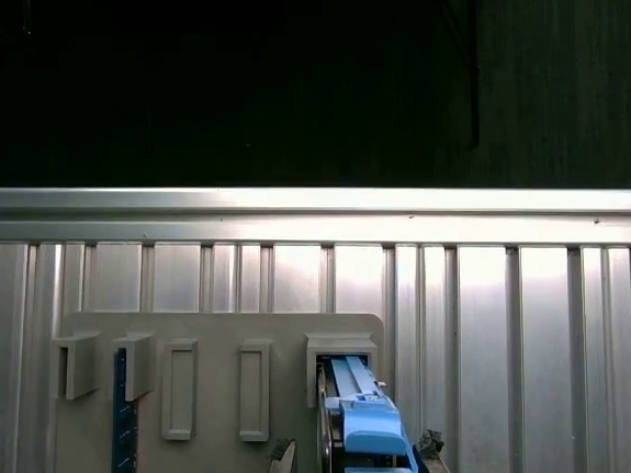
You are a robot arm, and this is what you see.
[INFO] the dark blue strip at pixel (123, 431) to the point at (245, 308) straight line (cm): 10.0
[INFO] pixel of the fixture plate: (215, 333)
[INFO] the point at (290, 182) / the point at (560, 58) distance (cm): 71.9
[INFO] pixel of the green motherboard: Not in the image
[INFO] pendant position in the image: No pendant visible
